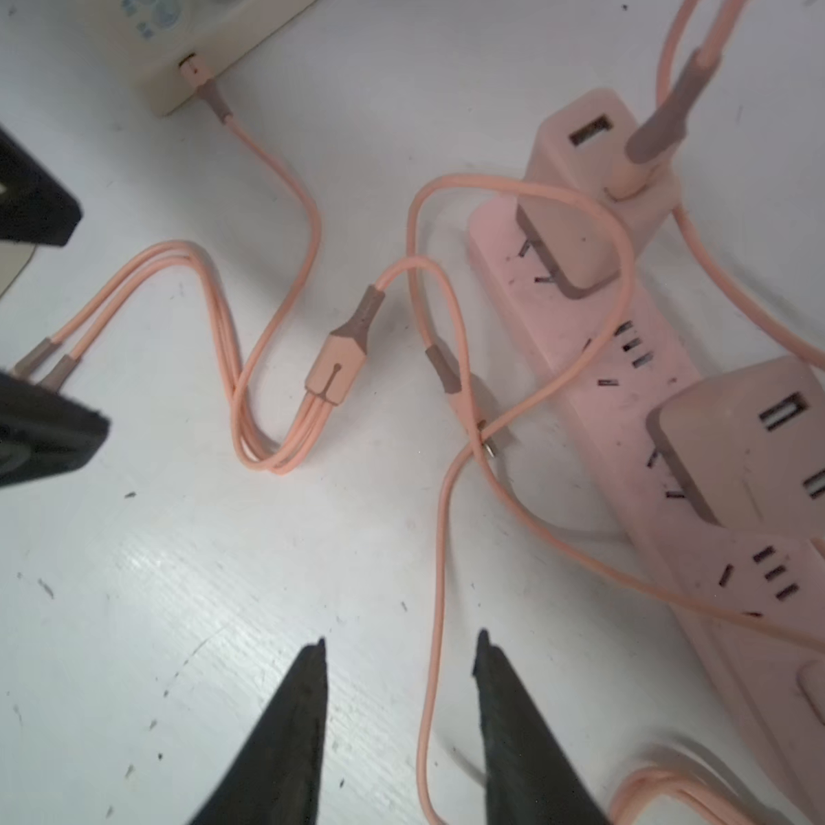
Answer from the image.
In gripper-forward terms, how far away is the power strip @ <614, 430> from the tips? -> 0.082 m
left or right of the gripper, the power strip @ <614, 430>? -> right
